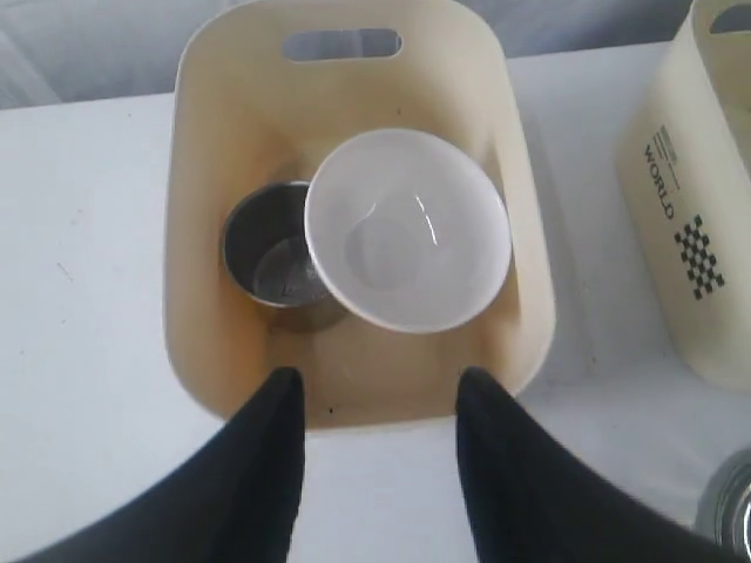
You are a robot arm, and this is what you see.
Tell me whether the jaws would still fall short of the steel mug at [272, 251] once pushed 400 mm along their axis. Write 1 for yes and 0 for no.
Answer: 0
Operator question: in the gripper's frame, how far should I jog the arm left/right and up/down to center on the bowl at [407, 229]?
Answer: Right 17 mm / down 28 mm.
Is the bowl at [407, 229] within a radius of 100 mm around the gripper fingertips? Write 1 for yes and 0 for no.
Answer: 0
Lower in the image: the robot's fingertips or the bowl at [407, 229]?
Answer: The robot's fingertips.
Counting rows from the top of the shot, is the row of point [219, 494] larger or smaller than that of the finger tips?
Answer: Larger.
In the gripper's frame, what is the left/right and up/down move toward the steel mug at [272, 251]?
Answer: Left 75 mm / down 71 mm.
